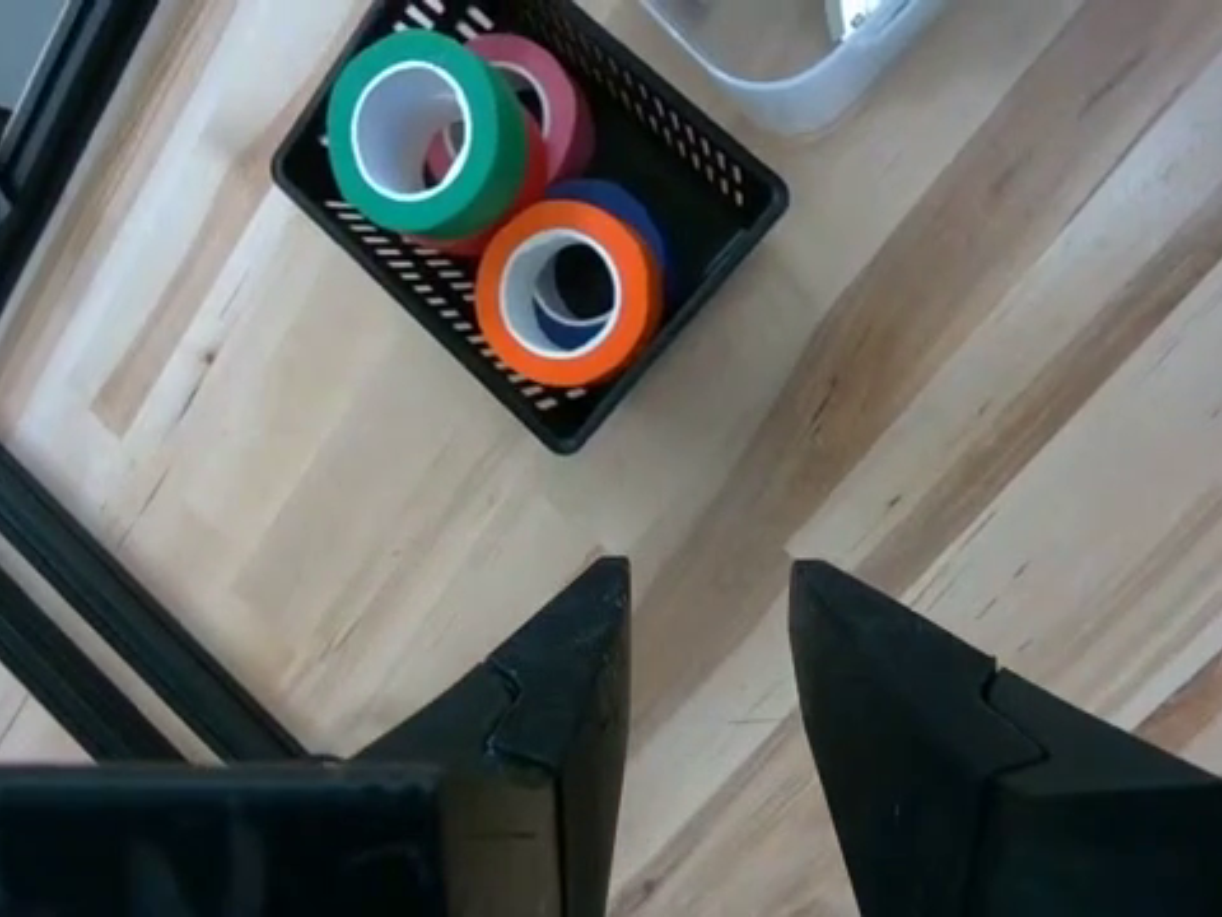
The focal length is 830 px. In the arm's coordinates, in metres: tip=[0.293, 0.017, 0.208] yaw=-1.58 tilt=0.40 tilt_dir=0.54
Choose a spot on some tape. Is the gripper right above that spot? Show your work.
Tape: pixel (479, 177)
Going straight down, the gripper lands at: (780, 512)
Offset right in the picture ≈ -0.086 m
Offset up in the picture ≈ 0.106 m
Picture right, in the arm's axes = (cos(yaw), sin(yaw)) = (cos(-1.58), sin(-1.58)) = (-0.009, -1.000)
Picture up, in the arm's axes = (-sin(yaw), cos(yaw)) = (1.000, -0.009)
Move = offset right × picture right + offset up × picture up = -0.086 × (-0.009, -1.000) + 0.106 × (1.000, -0.009) = (0.107, 0.085) m
New position = tip + move = (0.293, 0.017) + (0.107, 0.085) = (0.400, 0.102) m
Distance to move = √(0.107² + 0.085²) = 0.137 m
Lined up (within 0.02 m)? 0.137 ≥ 0.02, so no
